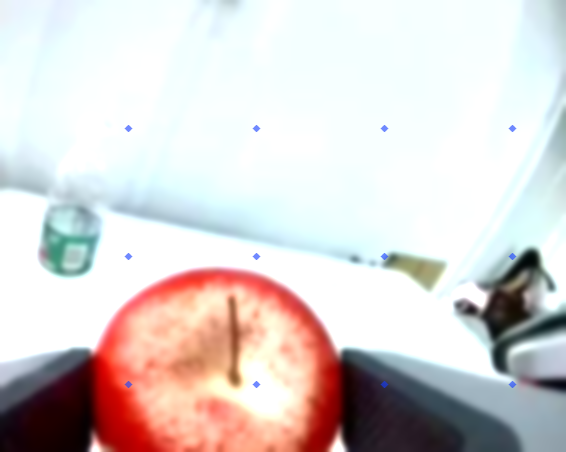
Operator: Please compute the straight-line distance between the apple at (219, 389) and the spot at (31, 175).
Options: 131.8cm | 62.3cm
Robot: 62.3cm
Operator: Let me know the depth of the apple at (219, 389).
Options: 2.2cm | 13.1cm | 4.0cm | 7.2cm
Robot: 7.2cm
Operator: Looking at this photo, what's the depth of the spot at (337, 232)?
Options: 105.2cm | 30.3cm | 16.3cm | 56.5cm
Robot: 105.2cm
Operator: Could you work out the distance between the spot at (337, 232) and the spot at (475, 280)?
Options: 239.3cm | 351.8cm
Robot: 239.3cm
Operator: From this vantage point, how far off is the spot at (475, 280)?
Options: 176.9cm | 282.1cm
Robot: 282.1cm
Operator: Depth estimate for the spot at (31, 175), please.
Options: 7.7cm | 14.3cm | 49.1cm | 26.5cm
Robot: 49.1cm
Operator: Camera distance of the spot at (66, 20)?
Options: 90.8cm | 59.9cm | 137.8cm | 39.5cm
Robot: 39.5cm
